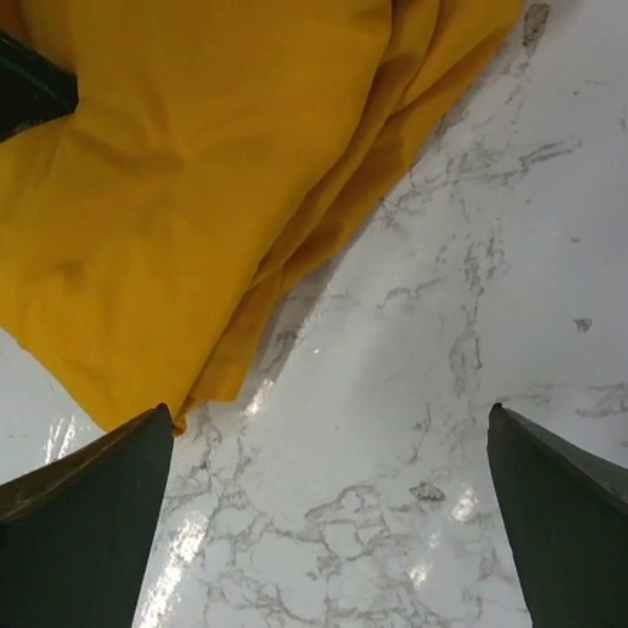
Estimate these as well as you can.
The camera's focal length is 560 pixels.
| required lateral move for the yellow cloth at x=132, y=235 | left |
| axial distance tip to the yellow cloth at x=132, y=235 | 3 in |
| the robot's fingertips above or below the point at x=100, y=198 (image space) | below |
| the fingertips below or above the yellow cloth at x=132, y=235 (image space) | below |
